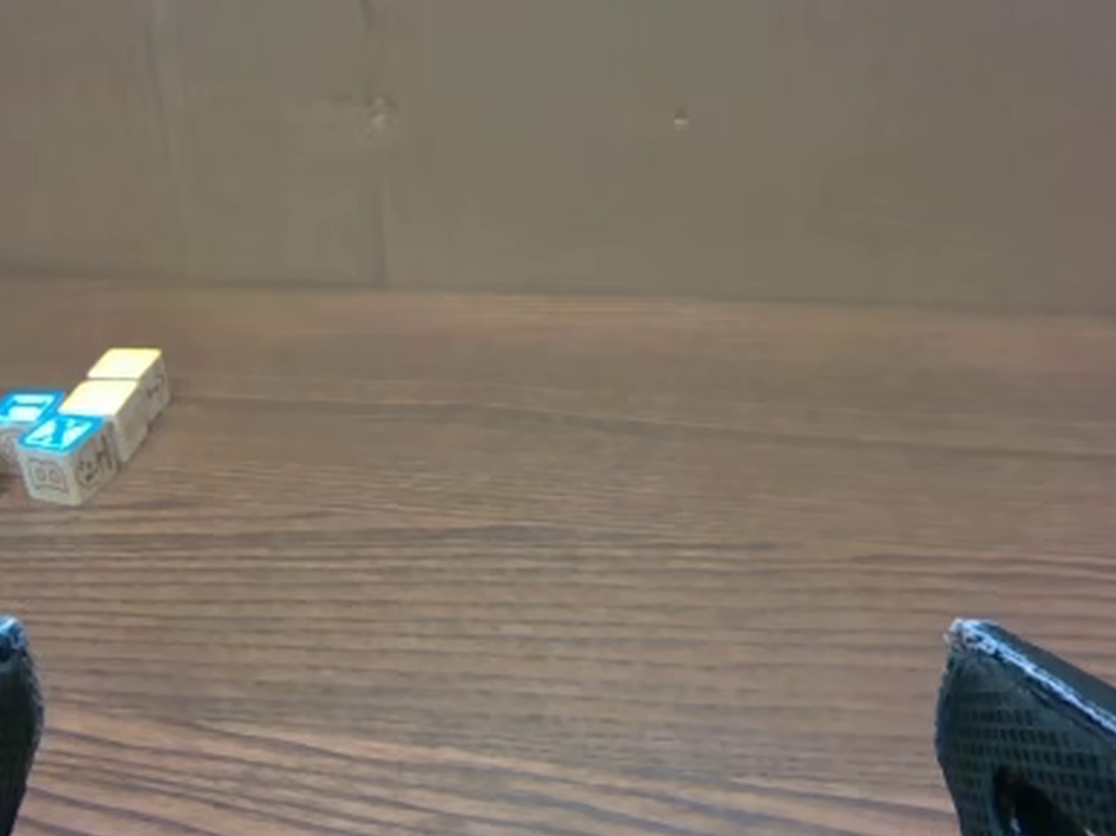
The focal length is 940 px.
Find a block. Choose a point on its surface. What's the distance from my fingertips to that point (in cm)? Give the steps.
Where the fingertips would meet: pixel (480, 674), depth ≈ 9.5 cm
Block: pixel (64, 451), depth ≈ 42.0 cm
Ahead = object depth - fingertip depth = 42.0 - 9.5 = 32.5 cm
Right of the fingertips ≈ -18.8 cm
Down from the fingertips ≈ 1.9 cm
Total distance = √(ahead² + right² + down²) = √(32.5² + (-18.8)² + 1.9²) = 37.6 cm
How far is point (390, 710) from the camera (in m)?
0.323
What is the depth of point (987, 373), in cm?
52.6
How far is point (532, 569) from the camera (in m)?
0.386
